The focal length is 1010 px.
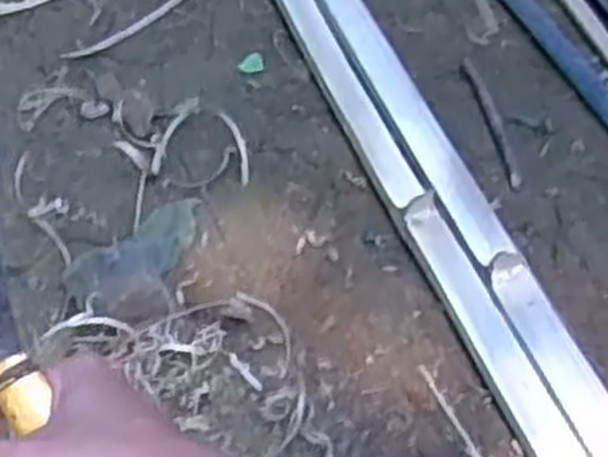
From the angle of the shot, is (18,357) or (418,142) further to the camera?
(418,142)

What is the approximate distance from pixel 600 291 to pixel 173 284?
15.29 inches

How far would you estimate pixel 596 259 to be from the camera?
3.077 ft

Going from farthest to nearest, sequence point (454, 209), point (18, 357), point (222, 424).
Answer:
point (454, 209) > point (222, 424) > point (18, 357)

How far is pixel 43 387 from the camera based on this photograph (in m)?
0.49

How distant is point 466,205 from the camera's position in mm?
941

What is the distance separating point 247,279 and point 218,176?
11.1 centimetres

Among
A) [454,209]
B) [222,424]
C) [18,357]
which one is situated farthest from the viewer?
[454,209]

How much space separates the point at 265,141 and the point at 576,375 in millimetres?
377

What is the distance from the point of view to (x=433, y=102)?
103.9cm

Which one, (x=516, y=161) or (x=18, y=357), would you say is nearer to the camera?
(x=18, y=357)

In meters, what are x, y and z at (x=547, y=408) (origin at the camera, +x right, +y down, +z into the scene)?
(0.201, 0.148, 0.842)

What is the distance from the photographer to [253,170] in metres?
0.99

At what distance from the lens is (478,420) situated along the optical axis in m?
0.86

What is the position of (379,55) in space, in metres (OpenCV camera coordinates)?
(0.078, -0.178, 1.035)

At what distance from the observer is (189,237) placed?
0.94 metres

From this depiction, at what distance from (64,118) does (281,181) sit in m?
0.23

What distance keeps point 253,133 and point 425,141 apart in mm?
173

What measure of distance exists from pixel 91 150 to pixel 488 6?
0.46m

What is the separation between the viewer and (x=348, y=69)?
1035 millimetres

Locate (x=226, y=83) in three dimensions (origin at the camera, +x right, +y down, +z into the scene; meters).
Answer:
(-0.080, -0.150, 1.046)

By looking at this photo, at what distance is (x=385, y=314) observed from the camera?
911 millimetres
